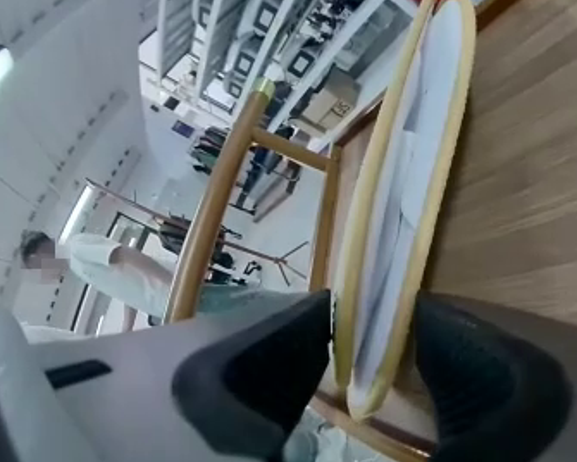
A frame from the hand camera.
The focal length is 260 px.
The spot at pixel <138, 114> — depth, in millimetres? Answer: 4001
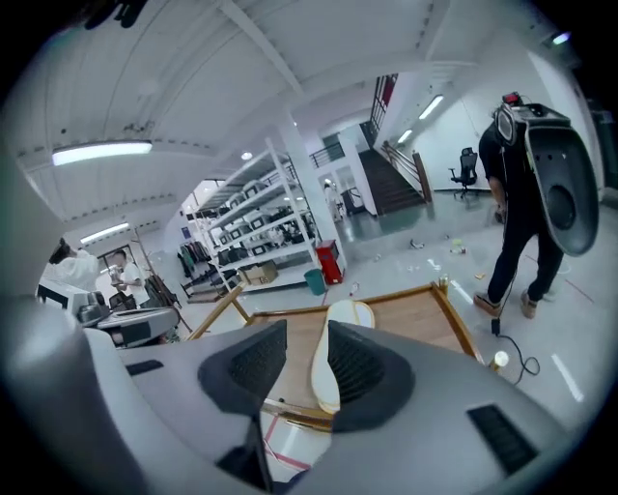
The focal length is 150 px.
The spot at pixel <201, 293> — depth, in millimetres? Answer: 3570
